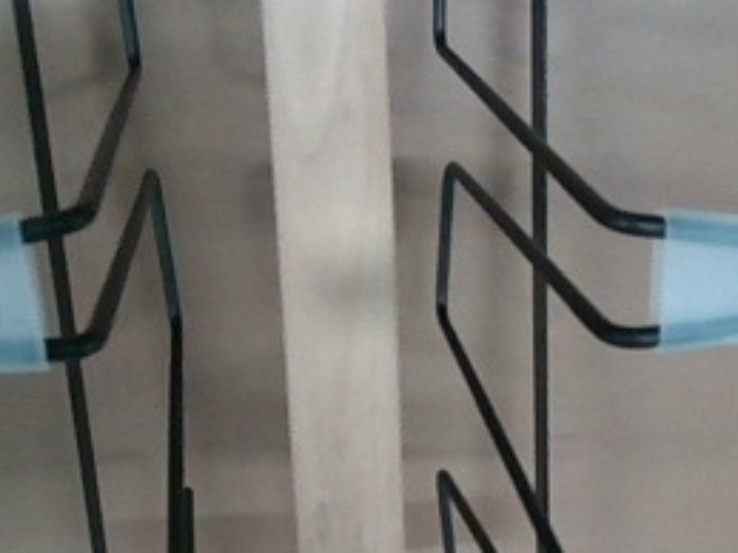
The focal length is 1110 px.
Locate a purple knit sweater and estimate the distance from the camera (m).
I'd need a view that shows the purple knit sweater, and this one doesn't.
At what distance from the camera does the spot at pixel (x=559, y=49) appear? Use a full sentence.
The estimated depth of the spot at pixel (x=559, y=49) from the camera is 0.313 metres.
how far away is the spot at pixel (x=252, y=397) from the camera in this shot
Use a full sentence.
The camera depth at the spot at pixel (x=252, y=397) is 0.343 metres.
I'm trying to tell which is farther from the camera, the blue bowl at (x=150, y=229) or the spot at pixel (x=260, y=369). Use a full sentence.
This photo doesn't show any blue bowl.
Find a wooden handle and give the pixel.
(x=326, y=246)
